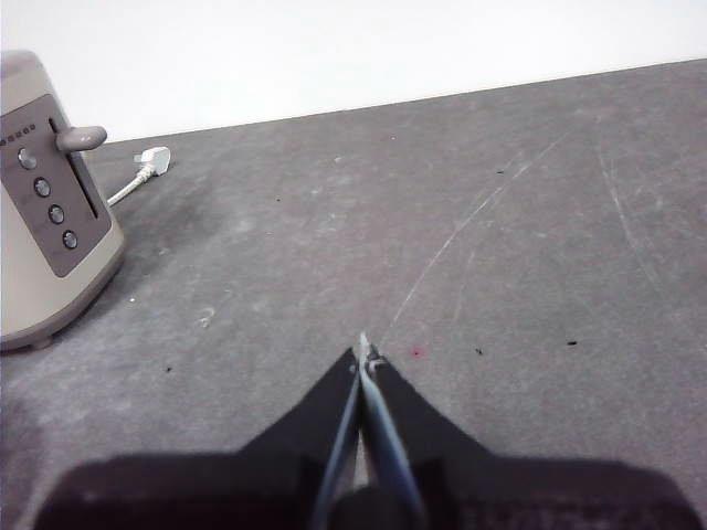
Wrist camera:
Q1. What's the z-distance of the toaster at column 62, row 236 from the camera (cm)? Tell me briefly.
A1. 35.8 centimeters or so.

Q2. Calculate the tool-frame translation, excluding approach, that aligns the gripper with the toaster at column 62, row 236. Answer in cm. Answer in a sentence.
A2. Go 21.4 centimeters to the left and 3.9 centimeters down.

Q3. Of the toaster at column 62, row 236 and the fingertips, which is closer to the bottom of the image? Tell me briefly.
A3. The fingertips are closer to the bottom edge than the toaster at column 62, row 236.

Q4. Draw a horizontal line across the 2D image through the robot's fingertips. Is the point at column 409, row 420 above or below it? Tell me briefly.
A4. The point at column 409, row 420 appears below the robot's fingertips in the 2D image.

